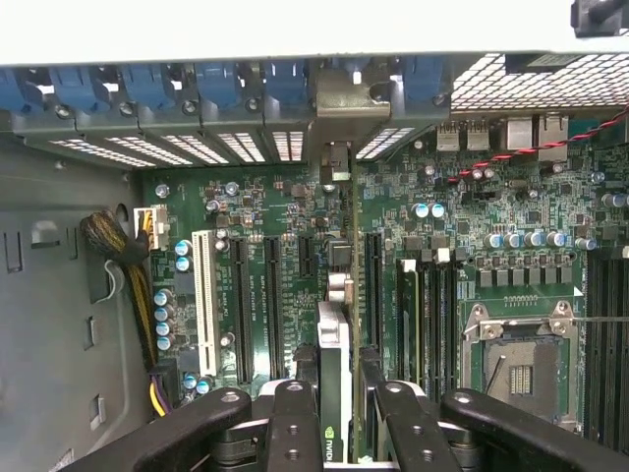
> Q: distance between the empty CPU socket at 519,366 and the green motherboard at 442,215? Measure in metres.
0.112 m
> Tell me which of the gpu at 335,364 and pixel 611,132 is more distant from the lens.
Pixel 611,132
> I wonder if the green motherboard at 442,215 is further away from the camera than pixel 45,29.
Yes
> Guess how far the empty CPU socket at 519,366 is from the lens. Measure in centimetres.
25.1 cm
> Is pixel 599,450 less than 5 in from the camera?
Yes
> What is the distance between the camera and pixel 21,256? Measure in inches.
5.5 in
